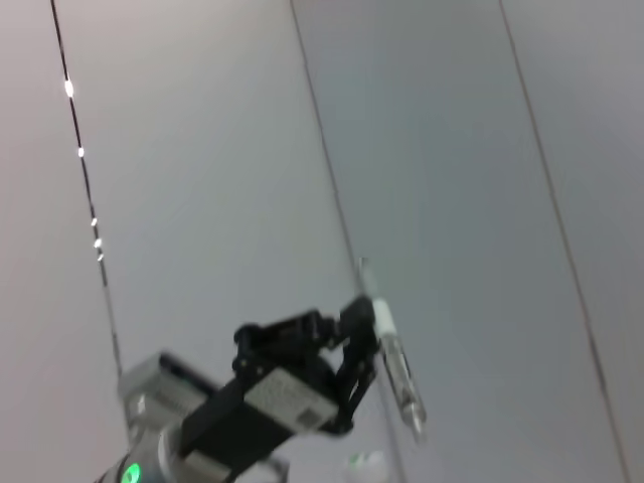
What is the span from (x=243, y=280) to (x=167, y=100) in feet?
0.944

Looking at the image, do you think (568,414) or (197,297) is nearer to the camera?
(568,414)

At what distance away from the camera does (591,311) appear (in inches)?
23.11

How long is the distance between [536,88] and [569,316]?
0.753 feet

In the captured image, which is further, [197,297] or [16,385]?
[197,297]

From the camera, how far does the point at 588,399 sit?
60.4cm

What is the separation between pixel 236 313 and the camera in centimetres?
88.8

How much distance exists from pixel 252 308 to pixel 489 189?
39.4 centimetres

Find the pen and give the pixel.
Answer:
(394, 367)

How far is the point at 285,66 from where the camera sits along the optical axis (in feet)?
3.241

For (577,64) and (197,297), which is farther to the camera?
(197,297)

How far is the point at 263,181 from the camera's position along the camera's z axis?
3.067 feet

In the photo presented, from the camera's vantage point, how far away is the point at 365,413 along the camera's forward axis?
933 millimetres

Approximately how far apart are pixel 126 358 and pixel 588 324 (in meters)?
0.579

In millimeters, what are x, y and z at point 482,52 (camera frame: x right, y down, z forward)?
(167, -206, 666)

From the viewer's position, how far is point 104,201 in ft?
2.771

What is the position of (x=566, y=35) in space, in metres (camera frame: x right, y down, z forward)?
(0.220, -0.192, 0.570)

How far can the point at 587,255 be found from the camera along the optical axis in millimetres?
583
